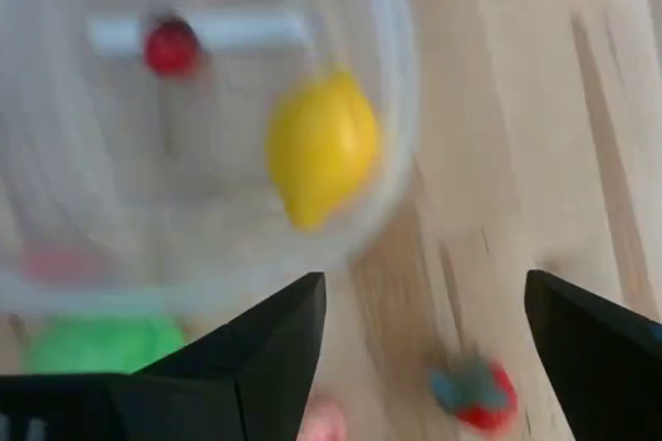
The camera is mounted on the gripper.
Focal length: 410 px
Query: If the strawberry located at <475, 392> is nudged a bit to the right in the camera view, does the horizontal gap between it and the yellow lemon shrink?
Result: no
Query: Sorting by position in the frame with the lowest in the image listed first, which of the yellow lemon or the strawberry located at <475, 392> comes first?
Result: the strawberry
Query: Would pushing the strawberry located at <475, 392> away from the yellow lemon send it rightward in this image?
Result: yes
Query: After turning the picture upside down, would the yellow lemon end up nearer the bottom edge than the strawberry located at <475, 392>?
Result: yes
